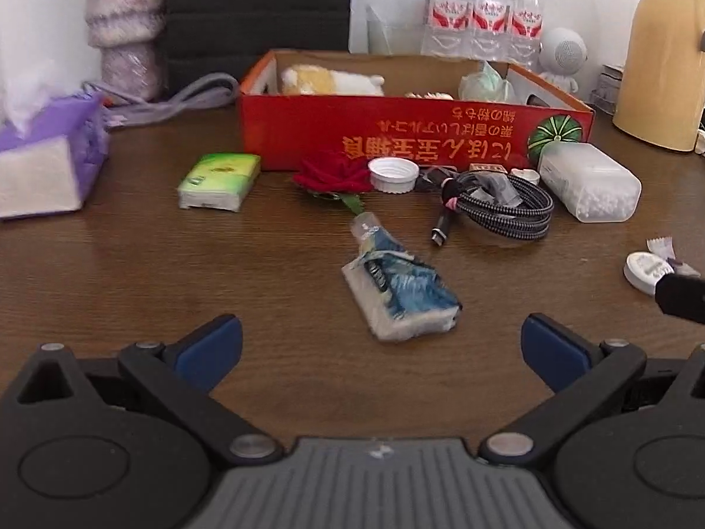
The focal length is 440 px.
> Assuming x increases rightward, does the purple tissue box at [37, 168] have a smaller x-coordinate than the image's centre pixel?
Yes.
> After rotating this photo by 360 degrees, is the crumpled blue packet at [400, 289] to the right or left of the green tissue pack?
Right.
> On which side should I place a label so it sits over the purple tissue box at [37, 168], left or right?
Left.
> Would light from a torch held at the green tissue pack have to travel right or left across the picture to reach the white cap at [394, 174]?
Right.
